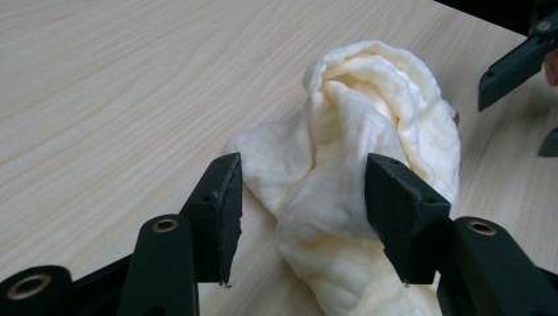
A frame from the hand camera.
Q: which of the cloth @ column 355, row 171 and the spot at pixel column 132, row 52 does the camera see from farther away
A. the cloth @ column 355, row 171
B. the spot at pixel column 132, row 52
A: B
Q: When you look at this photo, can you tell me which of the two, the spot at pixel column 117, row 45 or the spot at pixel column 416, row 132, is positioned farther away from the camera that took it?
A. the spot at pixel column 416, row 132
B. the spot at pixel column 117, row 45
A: B
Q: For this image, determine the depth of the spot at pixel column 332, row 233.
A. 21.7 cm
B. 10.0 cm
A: B
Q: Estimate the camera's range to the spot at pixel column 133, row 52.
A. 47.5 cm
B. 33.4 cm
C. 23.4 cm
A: C
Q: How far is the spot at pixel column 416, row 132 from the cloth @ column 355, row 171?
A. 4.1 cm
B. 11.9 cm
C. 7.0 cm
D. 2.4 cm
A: A
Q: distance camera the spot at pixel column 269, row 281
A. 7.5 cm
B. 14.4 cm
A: B
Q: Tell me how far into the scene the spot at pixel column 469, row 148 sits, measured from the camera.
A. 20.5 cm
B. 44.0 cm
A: A
